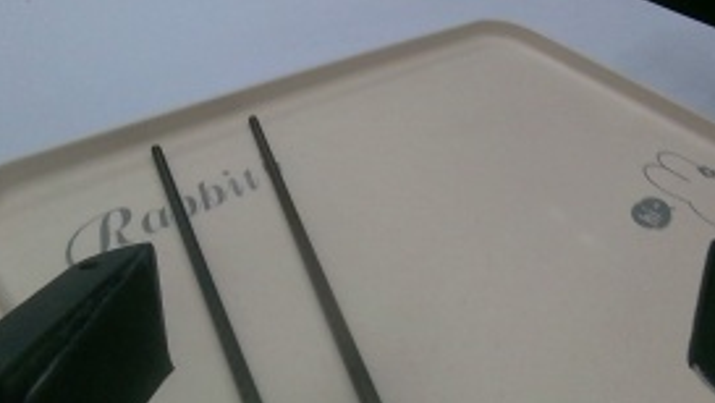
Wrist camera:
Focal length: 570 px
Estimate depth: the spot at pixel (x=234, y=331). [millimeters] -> 194 mm
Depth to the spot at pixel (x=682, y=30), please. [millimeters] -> 511 mm
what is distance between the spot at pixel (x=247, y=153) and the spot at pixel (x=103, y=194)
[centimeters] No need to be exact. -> 7 cm
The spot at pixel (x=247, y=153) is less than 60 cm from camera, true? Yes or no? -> yes
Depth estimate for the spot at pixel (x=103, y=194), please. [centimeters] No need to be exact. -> 23 cm
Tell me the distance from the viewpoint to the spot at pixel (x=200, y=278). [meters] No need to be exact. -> 0.21 m
